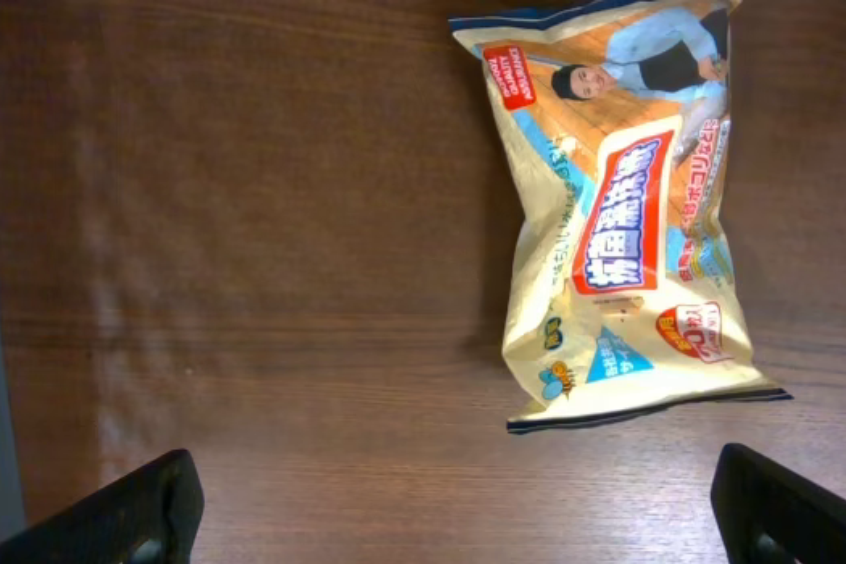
Query: How far is the fingertip position from the snack packet at (626, 344)?
Result: The gap between the jaw tips and the snack packet at (626, 344) is about 18.1 cm.
